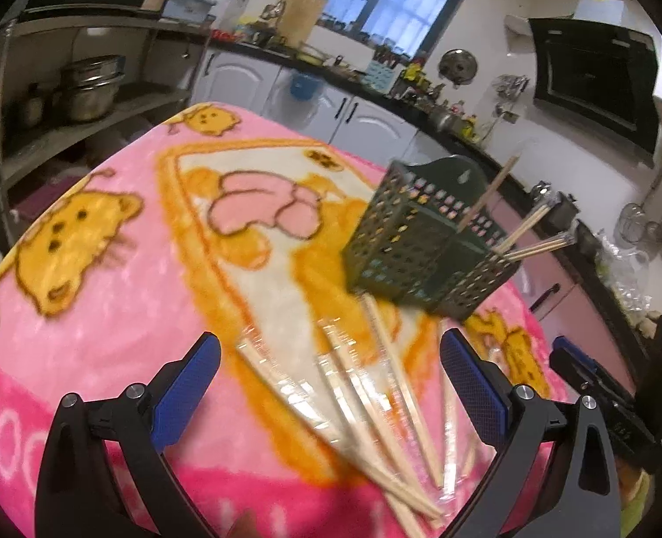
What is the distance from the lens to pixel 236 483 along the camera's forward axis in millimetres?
107

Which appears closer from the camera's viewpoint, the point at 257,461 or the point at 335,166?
the point at 257,461

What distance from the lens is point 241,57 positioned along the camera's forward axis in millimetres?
998

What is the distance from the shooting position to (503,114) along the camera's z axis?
1347mm

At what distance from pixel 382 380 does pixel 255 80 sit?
4.729ft

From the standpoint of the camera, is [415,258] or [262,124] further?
[262,124]

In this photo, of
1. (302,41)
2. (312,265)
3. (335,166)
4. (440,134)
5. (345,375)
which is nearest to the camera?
(345,375)

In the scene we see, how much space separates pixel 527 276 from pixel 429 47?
6.081 feet

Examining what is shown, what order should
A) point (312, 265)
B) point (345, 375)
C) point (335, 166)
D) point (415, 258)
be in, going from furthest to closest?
point (335, 166) → point (312, 265) → point (415, 258) → point (345, 375)

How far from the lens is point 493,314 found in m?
0.368

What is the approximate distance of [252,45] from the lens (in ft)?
3.328

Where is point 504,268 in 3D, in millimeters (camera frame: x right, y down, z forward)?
(194, 0, 257)

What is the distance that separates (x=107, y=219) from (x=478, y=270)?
1.221 ft

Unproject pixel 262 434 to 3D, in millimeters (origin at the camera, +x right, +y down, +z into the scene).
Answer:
(-40, 99, 136)

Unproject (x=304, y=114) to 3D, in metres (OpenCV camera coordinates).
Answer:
(-0.138, -0.807, 1.244)

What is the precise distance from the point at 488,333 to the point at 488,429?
1.036ft

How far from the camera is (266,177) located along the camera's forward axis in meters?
0.359

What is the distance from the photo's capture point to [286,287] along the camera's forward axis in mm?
231

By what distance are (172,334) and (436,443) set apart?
217 mm

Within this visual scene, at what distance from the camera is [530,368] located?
0.321 m

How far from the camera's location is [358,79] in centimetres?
137.6

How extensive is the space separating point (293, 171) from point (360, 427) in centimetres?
37.2

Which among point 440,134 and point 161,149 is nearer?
point 161,149
